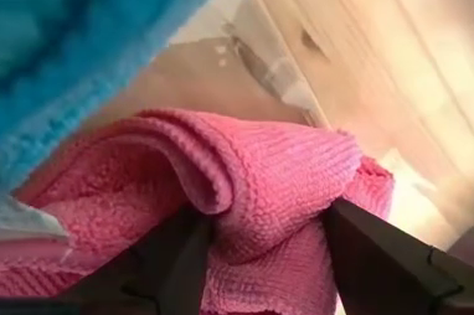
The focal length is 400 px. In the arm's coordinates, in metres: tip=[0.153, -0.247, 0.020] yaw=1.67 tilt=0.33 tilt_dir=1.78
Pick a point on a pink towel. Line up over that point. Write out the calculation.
Pink towel: pixel (263, 184)
Where the gripper would land: (275, 212)
Error right in the image ≈ -0.009 m
Error up in the image ≈ 0.015 m
Image right, in the arm's axes = (cos(yaw), sin(yaw)) = (cos(1.67), sin(1.67)) = (-0.099, 0.995)
Image up, in the arm's axes = (-sin(yaw), cos(yaw)) = (-0.995, -0.099)
Move = error right * image right + error up * image up = -0.009 * (-0.099, 0.995) + 0.015 * (-0.995, -0.099) = (-0.014, -0.010) m
Target = tip + move = (0.153, -0.247) + (-0.014, -0.010) = (0.139, -0.257) m
Length of the move = sqrt((-0.014)^2 + (-0.010)^2) = 0.017 m
Lined up before moving (within 0.02 m)? 0.017 < 0.02, so yes
